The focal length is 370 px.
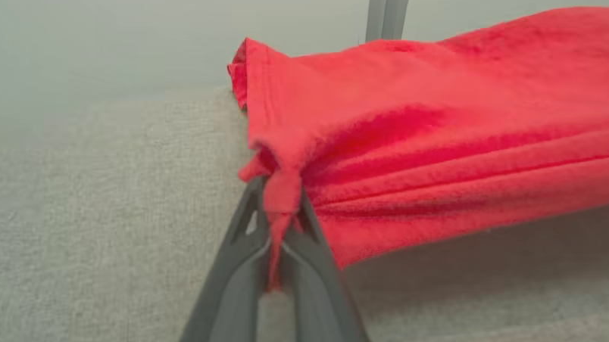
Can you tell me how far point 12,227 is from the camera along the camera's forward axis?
0.183 meters

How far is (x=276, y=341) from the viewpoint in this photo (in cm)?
13.7

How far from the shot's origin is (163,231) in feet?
0.594

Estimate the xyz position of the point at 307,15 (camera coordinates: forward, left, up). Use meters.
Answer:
(0.586, -0.006, 0.249)

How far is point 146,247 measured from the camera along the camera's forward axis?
0.569ft

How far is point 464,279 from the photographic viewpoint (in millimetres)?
163

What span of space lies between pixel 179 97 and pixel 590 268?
11.34 inches

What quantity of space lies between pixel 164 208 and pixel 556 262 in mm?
186

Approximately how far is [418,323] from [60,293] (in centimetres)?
15.4

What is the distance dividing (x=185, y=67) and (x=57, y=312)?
0.494 m

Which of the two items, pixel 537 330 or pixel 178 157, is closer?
pixel 537 330

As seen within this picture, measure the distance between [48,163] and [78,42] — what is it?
0.371 meters

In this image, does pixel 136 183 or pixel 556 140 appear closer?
pixel 556 140

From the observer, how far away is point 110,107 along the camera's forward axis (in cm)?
29.0

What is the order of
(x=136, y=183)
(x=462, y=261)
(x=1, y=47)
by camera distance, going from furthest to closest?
(x=1, y=47), (x=136, y=183), (x=462, y=261)

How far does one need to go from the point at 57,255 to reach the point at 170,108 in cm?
14.9

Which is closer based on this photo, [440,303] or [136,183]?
[440,303]

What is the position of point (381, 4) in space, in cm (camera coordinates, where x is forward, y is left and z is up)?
(61.5, -12.6, 27.6)

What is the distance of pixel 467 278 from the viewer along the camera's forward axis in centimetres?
16.3

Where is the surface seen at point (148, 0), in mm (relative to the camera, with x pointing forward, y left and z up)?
(499, 221, 246)

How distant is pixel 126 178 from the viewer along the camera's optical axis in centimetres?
21.1

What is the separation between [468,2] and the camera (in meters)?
0.658

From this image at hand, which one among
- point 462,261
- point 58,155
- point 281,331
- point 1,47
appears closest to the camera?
point 281,331
